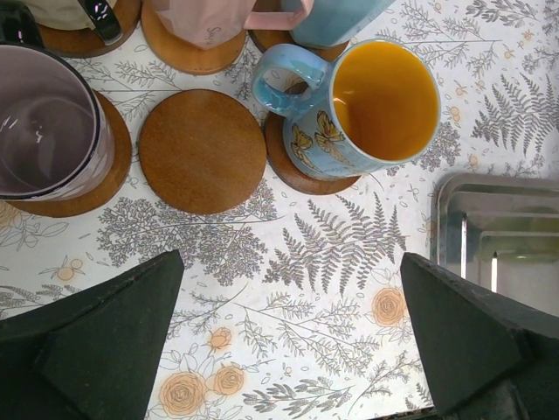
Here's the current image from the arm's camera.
Which one is more in the foreground, the blue butterfly mug at 372,105 or the counter at 482,79?
1: the blue butterfly mug 2: the counter
Answer: 1
Please compare pixel 149,106 and pixel 317,57 and say which is nearer to the camera.
1: pixel 149,106 2: pixel 317,57
Answer: 2
which of the mauve mug at 11,122 and pixel 280,388 does the camera see from farther away
1: pixel 280,388 2: the mauve mug at 11,122
Answer: 1
